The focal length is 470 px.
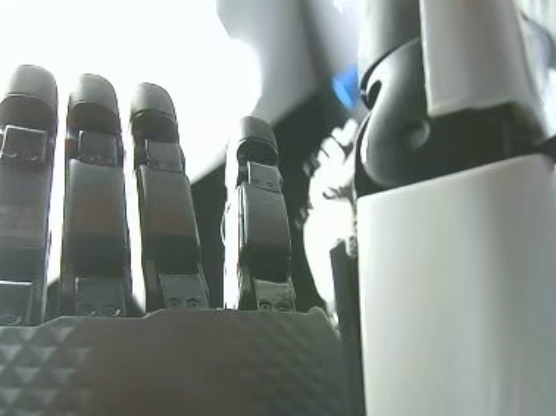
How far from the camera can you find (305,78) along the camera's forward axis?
807 millimetres

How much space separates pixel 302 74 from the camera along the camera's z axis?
80.0cm

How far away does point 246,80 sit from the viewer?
74.1 centimetres

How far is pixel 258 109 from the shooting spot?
2.590ft
